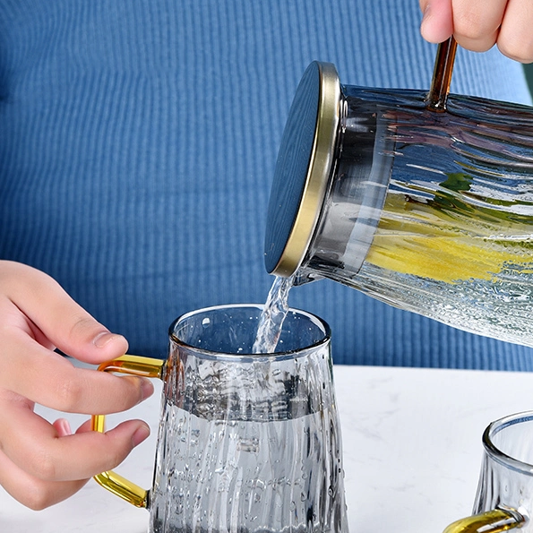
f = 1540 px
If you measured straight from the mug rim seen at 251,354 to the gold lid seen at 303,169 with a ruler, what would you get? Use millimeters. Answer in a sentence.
distance from the mug rim seen at 251,354 to the gold lid seen at 303,169 is roughly 91 mm

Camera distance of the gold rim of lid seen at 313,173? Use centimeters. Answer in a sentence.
Measured from the camera, the gold rim of lid seen at 313,173 is 59.8 cm away.

